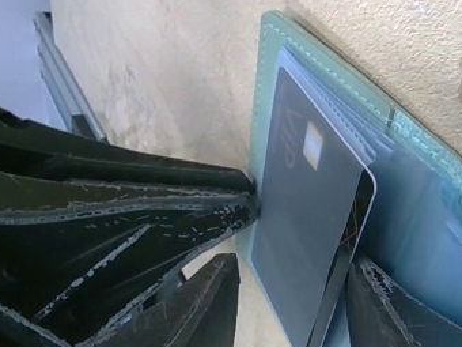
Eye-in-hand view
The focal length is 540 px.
remaining fingertip advance to the grey credit card?
0.7 inches

I need to line up with the grey credit card. How far sideways?
right: 0.3 inches

